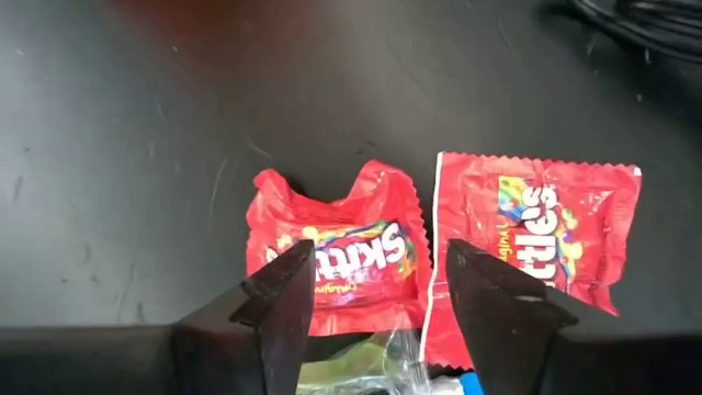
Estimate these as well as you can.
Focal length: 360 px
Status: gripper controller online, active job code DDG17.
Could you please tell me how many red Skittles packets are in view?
Two packets.
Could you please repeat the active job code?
The active job code is DDG17.
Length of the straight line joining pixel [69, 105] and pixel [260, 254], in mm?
122
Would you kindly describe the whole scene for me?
Red candy packets lie on a dark, scuffed surface, with dark gripper fingers reaching in from the bottom edge. Some clear, crinkled wrapping and a bit of blue show between the fingers. A dark cable is partly visible in the top right corner.
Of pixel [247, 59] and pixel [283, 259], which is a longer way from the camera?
pixel [247, 59]
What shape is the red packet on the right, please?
It is roughly square, with a zigzag edge along the top.
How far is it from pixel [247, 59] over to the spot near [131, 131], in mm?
64
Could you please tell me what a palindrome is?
A palindrome is a word or phrase that reads the same forwards and backwards, such as "level".
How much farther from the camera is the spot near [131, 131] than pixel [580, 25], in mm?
26
